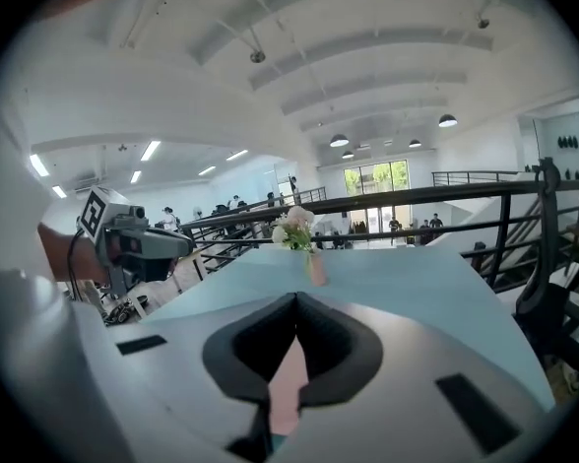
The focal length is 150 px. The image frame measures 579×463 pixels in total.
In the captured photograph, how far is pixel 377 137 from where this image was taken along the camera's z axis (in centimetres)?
471.3

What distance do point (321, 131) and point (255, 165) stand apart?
3026mm

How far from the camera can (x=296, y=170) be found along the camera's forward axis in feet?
16.668

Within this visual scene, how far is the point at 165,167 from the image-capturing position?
4.114m

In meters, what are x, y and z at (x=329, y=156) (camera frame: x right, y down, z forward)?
(1.816, -3.438, 6.121)

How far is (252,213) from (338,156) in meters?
6.374

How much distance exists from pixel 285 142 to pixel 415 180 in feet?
18.657

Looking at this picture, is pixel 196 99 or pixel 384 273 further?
pixel 196 99

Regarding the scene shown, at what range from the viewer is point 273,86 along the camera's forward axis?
254.9cm

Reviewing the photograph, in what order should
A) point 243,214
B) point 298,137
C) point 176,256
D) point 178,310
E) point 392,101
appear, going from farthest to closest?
point 298,137, point 392,101, point 243,214, point 178,310, point 176,256

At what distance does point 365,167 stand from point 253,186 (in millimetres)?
4989

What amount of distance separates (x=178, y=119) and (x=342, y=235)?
2.450 meters

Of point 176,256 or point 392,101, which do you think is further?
point 392,101

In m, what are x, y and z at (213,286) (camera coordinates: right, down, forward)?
(-0.370, 0.269, 0.666)

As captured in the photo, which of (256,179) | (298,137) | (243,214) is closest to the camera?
(243,214)

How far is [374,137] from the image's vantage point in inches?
187.38

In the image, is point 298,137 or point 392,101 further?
point 298,137

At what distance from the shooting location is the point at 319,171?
678.4 centimetres

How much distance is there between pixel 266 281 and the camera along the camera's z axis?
2.119 ft

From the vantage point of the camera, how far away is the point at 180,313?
1.588 ft

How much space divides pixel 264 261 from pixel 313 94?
459.4 centimetres

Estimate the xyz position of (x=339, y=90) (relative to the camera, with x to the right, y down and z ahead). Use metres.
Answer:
(1.296, -3.733, 2.813)

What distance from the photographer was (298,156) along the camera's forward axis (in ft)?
16.476
